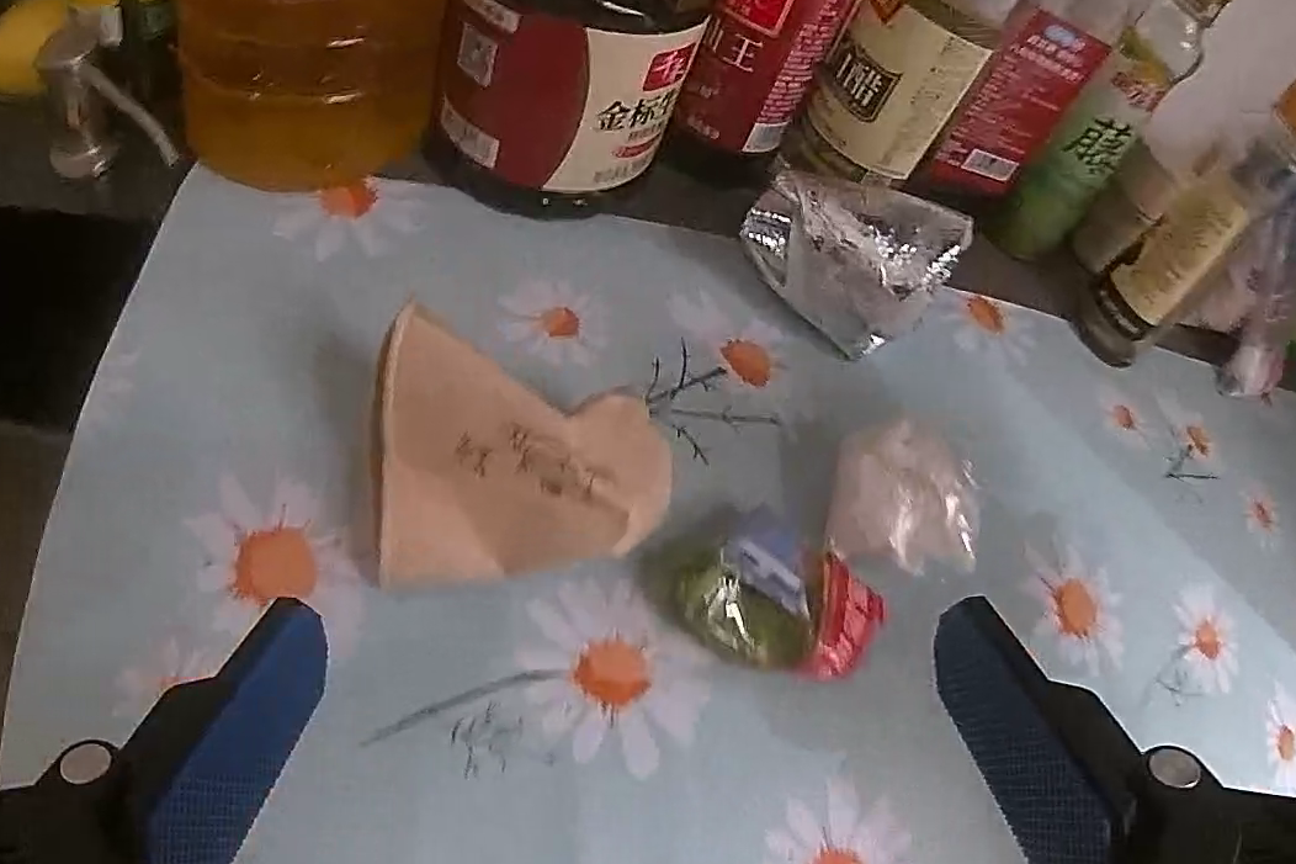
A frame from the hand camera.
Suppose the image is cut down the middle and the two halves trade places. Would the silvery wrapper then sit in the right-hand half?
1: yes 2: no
2
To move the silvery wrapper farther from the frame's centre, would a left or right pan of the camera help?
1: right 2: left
2
